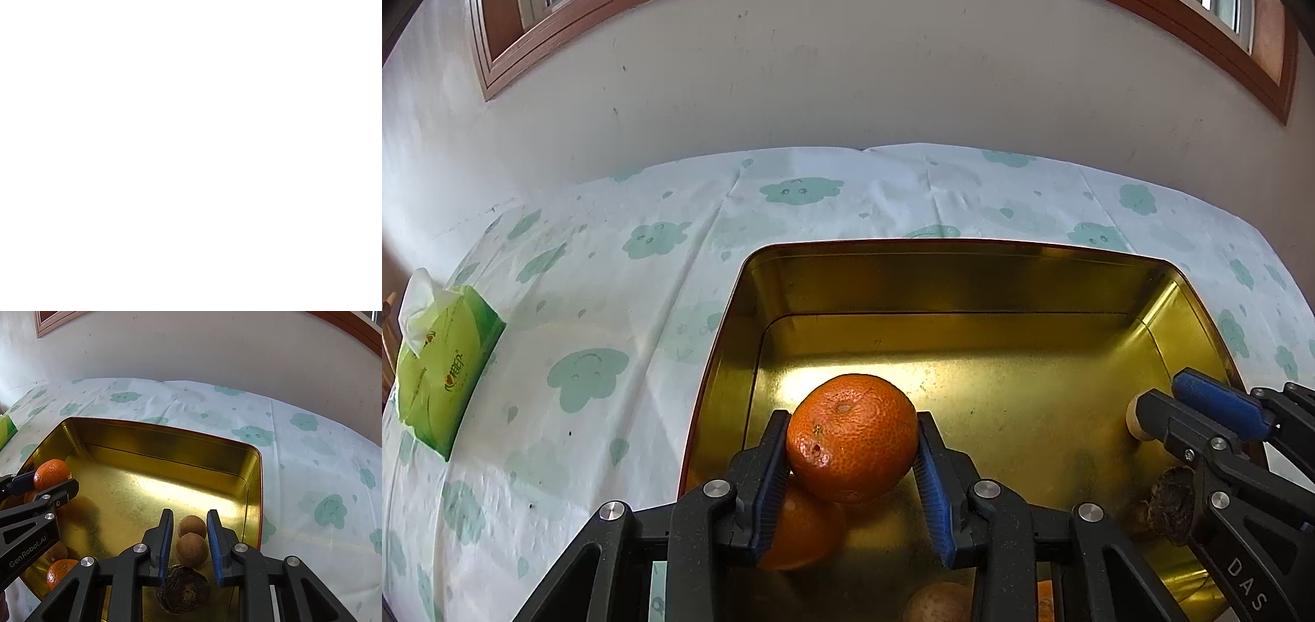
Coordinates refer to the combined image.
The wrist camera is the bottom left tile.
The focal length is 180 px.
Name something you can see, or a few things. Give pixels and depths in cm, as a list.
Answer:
- small brown fruit (192, 550): 10.8 cm
- gold tray (161, 435): 17.1 cm

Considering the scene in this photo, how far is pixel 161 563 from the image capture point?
0.070 m

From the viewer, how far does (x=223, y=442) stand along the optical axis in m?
0.155

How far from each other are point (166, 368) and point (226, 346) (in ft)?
0.589

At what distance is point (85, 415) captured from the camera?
268 millimetres

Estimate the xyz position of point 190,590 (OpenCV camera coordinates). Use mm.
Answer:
(0, 81, 95)

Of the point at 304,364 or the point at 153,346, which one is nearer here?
the point at 304,364

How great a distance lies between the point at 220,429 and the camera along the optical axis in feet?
0.794

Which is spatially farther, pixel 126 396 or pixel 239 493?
pixel 126 396

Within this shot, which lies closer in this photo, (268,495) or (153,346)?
(268,495)

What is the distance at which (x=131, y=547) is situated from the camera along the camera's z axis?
75 mm

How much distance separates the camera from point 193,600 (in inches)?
3.63

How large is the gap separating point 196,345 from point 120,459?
0.363m

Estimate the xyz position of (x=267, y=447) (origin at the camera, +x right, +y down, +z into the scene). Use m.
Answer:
(0.104, -0.026, 0.220)

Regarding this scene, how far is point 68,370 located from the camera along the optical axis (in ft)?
1.710

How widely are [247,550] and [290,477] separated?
0.151 meters

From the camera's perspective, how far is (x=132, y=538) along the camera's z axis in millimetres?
142

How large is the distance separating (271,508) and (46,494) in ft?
0.673
